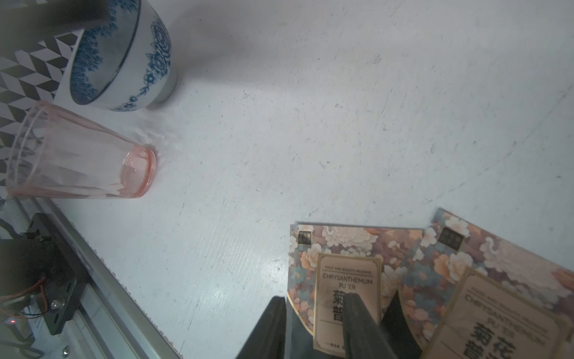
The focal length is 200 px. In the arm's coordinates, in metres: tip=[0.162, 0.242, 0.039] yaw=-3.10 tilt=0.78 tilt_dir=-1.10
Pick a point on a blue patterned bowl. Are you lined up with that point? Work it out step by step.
Blue patterned bowl: at (124, 56)
Spot straight below the gripper: (302, 301)
Offset right in the image: about -0.153 m
Offset up in the image: about 0.167 m
Image right, in the arm's axes = (cos(yaw), sin(yaw)) = (cos(-3.10), sin(-3.10)) = (-0.999, -0.042)
Image up, in the arm's axes = (-sin(yaw), cos(yaw)) = (0.042, -0.999)
Move = offset right * image right + offset up * image up = -0.153 * (-0.999, -0.042) + 0.167 * (0.042, -0.999) = (0.160, -0.160) m
Target = tip + move = (0.162, 0.242) + (0.160, -0.160) = (0.322, 0.082) m
Length of the move = sqrt(0.160^2 + (-0.160)^2) = 0.226 m
Lined up (within 0.02 m)? 0.226 >= 0.02, so no
